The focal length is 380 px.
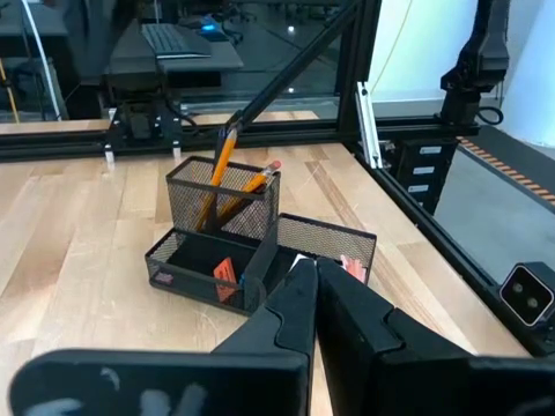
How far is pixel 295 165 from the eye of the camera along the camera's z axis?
624mm

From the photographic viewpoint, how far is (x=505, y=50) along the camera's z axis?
0.650 meters

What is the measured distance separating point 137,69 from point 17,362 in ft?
1.351

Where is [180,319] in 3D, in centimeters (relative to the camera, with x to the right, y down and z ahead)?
(-9.0, 10.4, 34.5)

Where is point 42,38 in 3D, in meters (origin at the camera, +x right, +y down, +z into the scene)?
(-0.512, -0.368, 0.797)

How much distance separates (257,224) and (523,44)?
322.7 centimetres

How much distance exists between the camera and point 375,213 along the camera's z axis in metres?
0.516

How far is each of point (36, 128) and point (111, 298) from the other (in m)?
0.483

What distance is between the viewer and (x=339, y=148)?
27.28 inches

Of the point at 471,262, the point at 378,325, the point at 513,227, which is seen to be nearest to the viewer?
the point at 378,325

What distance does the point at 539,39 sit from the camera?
2.683 metres

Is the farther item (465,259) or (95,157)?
(95,157)

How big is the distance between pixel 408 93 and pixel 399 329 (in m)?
3.754

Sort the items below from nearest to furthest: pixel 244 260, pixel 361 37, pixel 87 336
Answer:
1. pixel 87 336
2. pixel 244 260
3. pixel 361 37

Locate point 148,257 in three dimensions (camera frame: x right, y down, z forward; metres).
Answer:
(-0.125, 0.048, 0.359)

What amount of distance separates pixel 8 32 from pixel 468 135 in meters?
0.981

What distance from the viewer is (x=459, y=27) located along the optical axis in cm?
320.1

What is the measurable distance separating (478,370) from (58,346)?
362 mm

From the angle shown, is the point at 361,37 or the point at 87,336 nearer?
the point at 87,336

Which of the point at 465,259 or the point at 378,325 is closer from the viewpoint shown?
the point at 378,325

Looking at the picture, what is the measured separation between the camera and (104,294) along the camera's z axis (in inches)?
14.38

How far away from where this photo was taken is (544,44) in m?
2.676

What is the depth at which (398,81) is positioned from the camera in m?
3.406
